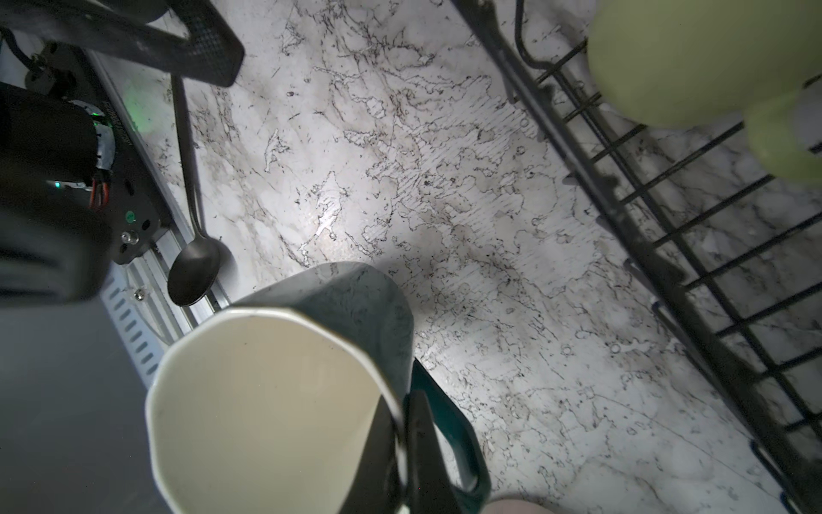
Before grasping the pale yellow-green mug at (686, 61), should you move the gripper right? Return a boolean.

true

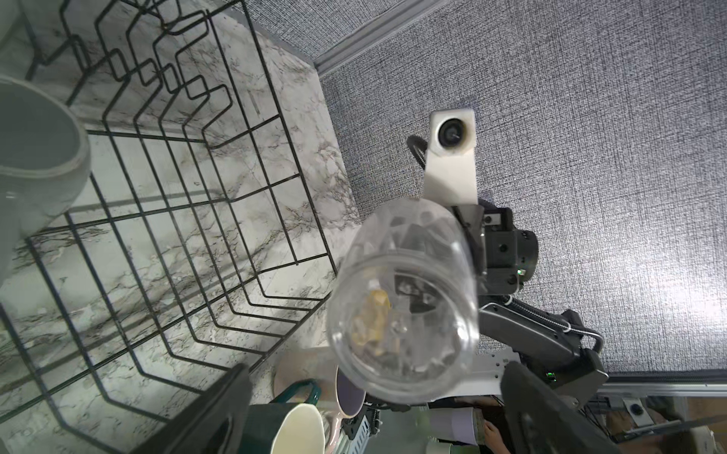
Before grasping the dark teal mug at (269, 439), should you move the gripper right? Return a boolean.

false

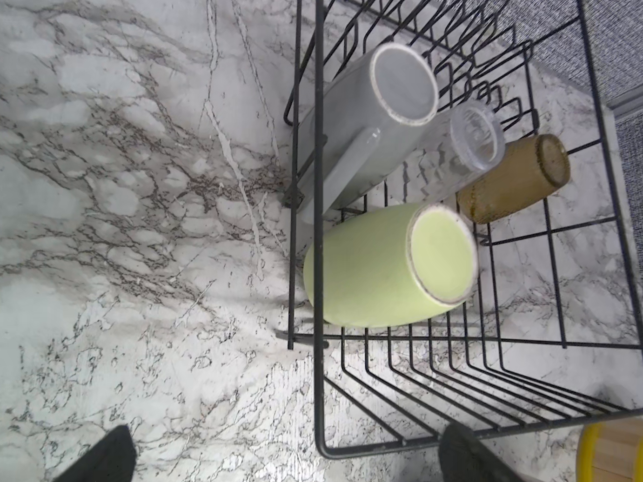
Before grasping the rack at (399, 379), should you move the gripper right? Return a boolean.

true

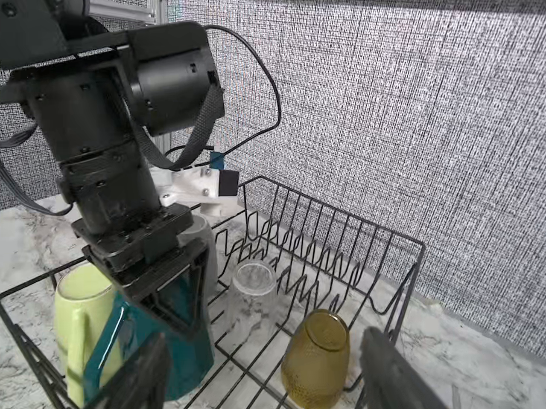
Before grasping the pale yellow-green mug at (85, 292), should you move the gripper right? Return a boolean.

false

